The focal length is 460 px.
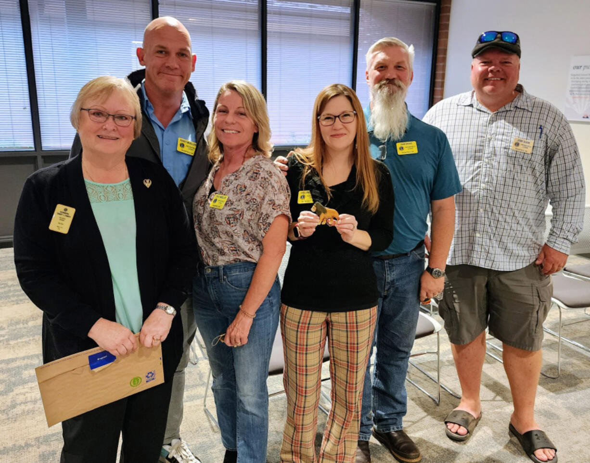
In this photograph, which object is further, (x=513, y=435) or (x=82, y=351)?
(x=513, y=435)

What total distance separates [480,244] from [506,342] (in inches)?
21.6

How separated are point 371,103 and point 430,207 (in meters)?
0.56

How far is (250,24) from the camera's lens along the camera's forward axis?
6.33 meters

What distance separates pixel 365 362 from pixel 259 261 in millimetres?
621

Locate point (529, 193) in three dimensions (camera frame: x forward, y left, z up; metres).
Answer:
(2.21, -1.13, 0.18)

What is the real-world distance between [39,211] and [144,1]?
17.4 feet

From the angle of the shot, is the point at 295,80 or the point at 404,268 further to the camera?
the point at 295,80

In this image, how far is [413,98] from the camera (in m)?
7.59

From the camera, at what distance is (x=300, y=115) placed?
276 inches

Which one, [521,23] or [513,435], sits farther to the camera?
[521,23]

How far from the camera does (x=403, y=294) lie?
6.78 ft

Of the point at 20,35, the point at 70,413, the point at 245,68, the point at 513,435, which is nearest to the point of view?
the point at 70,413

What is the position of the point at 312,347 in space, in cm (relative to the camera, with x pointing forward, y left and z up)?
(180, -7, -46)

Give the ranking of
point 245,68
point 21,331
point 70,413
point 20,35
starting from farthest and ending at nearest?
point 245,68 → point 20,35 → point 21,331 → point 70,413

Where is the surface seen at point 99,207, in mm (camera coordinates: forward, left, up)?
(1462, 625, 75)

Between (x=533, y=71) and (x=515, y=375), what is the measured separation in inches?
194

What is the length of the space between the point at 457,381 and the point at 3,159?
558 cm

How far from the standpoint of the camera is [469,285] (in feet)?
7.68

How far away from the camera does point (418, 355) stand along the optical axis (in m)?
2.86

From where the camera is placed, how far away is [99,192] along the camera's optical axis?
4.82 feet

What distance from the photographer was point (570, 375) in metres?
3.04

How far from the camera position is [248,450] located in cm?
181
